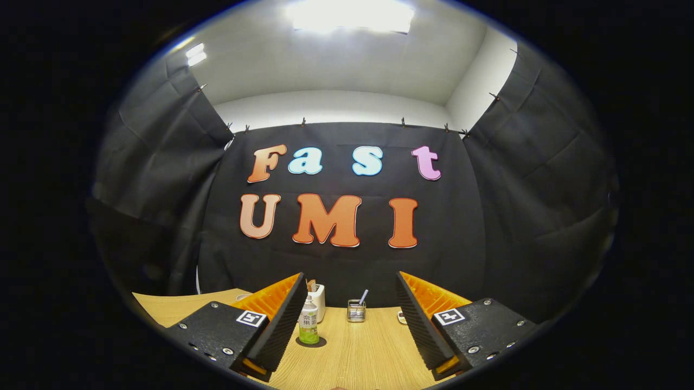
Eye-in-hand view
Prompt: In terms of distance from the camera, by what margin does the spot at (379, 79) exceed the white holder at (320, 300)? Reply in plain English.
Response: Looks like 1.509 m.

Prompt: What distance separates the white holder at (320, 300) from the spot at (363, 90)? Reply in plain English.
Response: Approximately 3.124 m.

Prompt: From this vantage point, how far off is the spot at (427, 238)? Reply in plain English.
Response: It's roughly 0.847 m from the lens.

